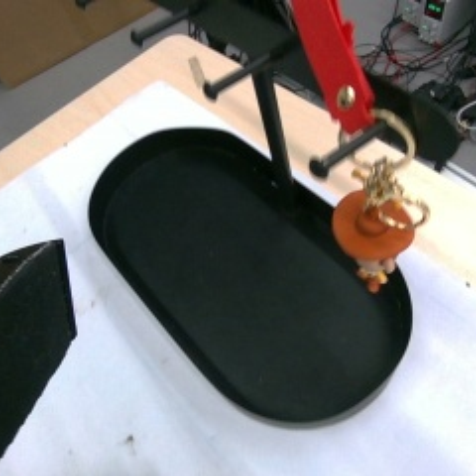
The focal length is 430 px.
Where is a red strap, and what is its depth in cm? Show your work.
Pixel: (324, 28)
Edge pixels: (313, 70), (355, 56)
Size in pixels = √((355 - 313)² + (70 - 56)²) = 44 px
True size ≈ 1.7 cm
Distance = focal length · true size / size in pixels = 430 · 1.7 / 44 = 16.6 cm
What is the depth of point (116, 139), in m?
0.461
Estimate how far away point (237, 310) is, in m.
0.327
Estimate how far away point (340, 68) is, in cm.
16.4
